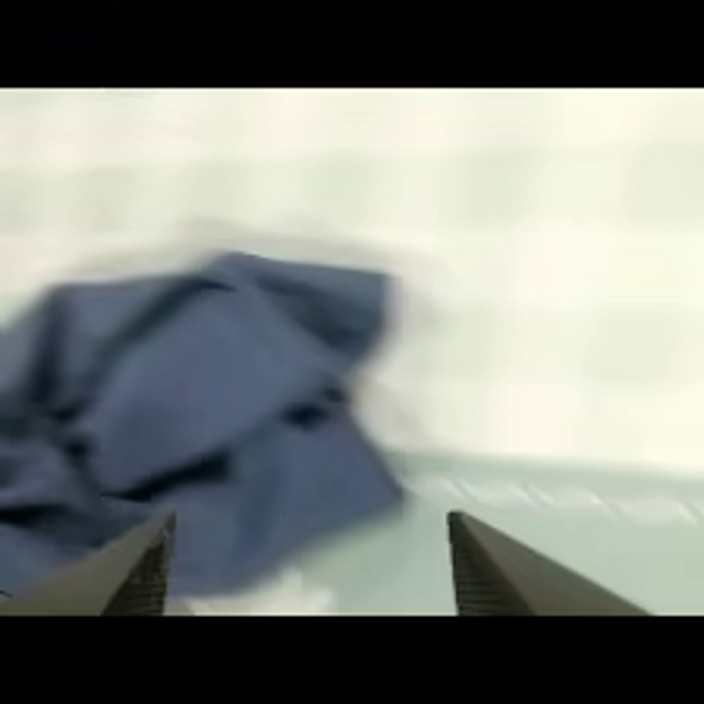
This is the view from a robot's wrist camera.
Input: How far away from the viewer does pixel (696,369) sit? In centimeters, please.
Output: 32.1cm.
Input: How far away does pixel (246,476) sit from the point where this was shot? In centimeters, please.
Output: 40.9cm.
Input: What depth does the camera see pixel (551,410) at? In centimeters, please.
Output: 35.0cm.
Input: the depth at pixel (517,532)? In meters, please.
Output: 0.362m.
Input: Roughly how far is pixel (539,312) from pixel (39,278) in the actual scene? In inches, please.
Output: 12.8in.
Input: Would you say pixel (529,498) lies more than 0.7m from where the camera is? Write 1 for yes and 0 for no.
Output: 0
